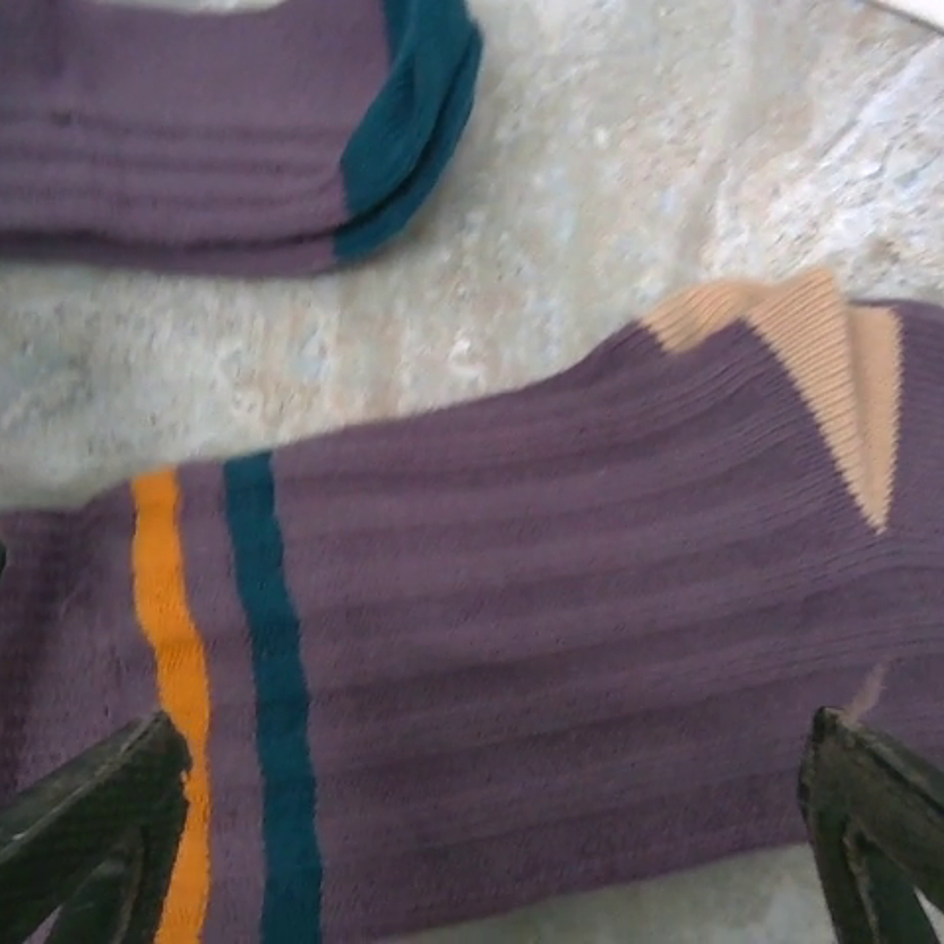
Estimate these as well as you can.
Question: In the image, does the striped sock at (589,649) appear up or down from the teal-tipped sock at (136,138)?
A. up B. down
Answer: B

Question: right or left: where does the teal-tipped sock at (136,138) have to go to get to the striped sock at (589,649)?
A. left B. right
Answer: B

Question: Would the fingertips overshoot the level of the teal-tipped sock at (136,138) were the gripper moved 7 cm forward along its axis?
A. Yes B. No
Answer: B

